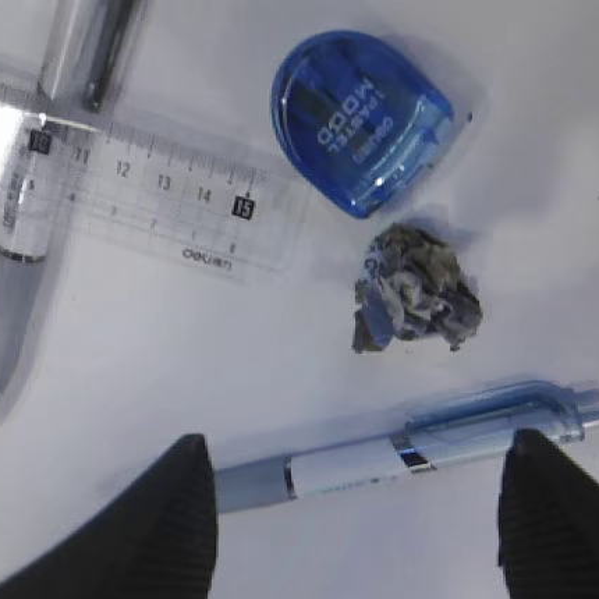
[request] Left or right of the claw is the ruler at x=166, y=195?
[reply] left
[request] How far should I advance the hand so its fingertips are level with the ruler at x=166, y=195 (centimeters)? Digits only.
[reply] 7.0
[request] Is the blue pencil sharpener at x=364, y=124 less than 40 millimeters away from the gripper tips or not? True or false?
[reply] false
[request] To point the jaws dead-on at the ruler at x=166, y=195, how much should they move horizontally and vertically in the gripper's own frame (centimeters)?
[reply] 4.6 left and 2.8 up
